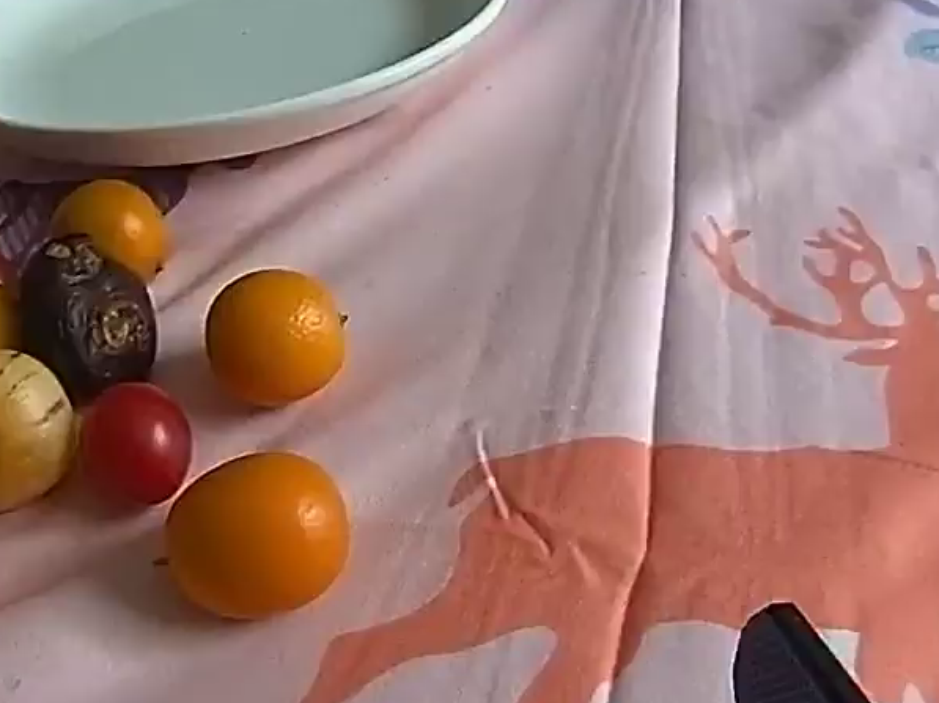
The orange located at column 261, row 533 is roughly 40mm across.
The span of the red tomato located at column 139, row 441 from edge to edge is 28mm.
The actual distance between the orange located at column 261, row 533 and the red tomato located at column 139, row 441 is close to 49mm.
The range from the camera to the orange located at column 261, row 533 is 201mm.
